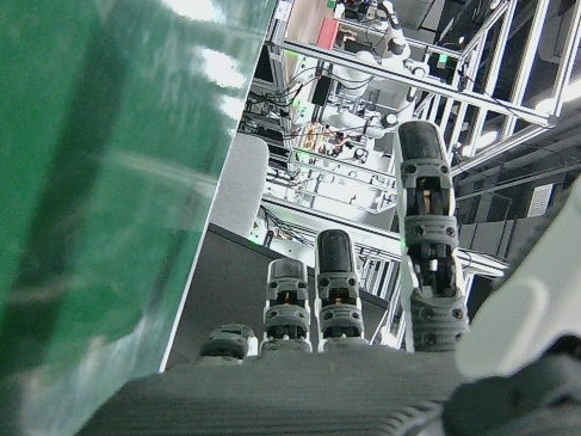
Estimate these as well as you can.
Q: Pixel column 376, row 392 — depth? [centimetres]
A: roughly 8.5 cm
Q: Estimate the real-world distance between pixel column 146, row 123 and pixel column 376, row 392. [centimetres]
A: roughly 10.0 cm
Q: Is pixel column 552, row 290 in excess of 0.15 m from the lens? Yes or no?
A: no
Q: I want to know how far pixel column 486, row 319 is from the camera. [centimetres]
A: roughly 7.6 cm
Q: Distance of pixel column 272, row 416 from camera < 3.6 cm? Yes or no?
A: no
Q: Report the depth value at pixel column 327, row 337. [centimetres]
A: roughly 22.6 cm
